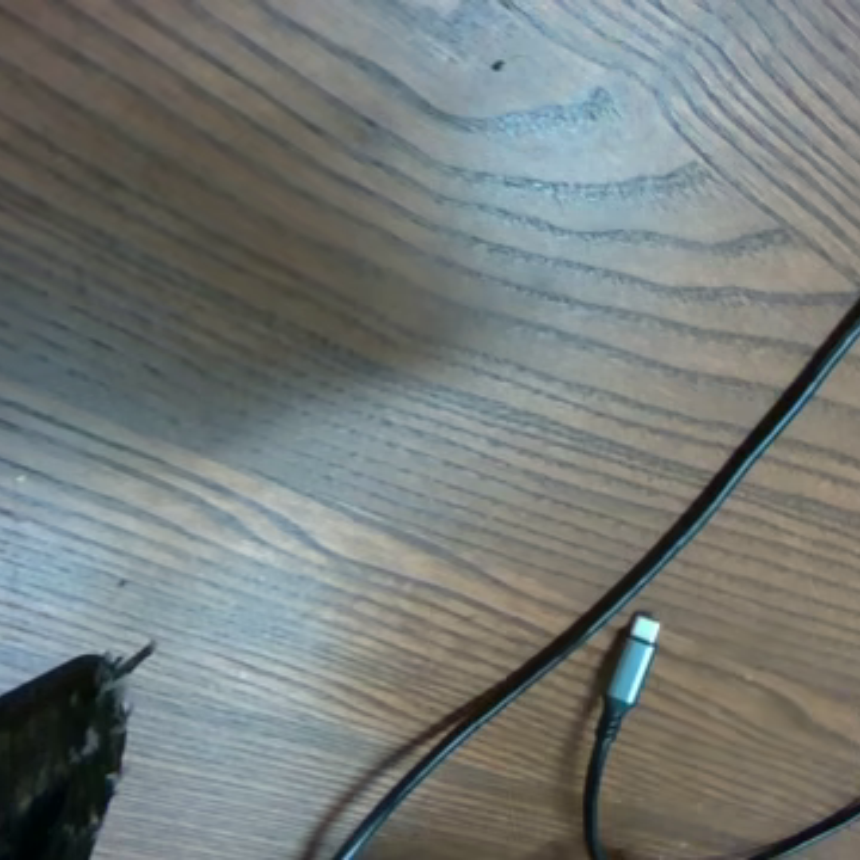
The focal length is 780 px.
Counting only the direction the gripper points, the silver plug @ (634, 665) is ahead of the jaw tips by 12.1 cm.
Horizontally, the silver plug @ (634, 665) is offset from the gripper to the right.
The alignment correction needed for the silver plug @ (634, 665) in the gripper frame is 4.1 cm right and 10.6 cm down.
